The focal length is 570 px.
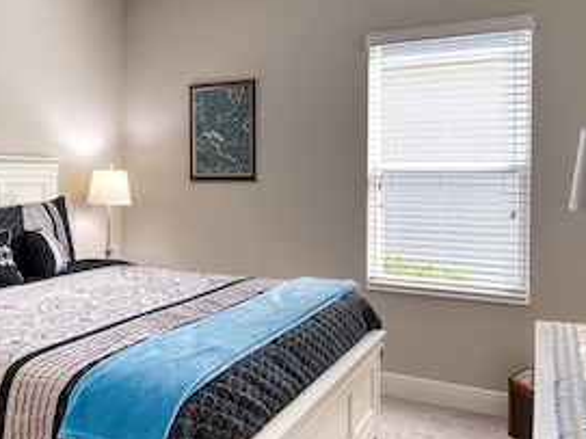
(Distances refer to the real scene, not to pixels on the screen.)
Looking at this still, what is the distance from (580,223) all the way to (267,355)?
2.16 metres

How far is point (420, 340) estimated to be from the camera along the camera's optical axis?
3.63 m

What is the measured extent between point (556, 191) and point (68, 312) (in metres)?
2.63

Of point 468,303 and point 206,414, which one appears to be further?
point 468,303

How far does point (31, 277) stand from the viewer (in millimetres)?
2882

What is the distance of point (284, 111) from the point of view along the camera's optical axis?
3.87 m

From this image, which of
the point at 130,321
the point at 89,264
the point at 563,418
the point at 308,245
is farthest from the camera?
the point at 308,245

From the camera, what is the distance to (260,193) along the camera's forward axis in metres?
4.00

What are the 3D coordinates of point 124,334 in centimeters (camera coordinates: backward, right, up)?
(-192, -59, -39)

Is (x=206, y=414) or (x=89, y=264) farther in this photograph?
(x=89, y=264)

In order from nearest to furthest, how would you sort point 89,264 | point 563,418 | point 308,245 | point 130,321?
point 563,418, point 130,321, point 89,264, point 308,245

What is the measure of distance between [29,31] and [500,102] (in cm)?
302

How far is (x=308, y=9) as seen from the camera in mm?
3761

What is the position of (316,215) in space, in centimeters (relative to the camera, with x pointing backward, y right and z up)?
(-383, 13, 4)

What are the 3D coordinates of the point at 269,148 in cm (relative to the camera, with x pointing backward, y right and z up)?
(-393, -19, 51)

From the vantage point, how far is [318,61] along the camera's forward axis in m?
3.75

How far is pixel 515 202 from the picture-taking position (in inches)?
133

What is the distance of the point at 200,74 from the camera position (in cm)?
413

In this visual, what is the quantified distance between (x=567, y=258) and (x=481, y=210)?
502mm

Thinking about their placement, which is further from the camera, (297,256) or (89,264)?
(297,256)

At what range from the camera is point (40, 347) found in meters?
1.74

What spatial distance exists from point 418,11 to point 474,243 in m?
1.43

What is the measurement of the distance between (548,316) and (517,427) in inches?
24.7
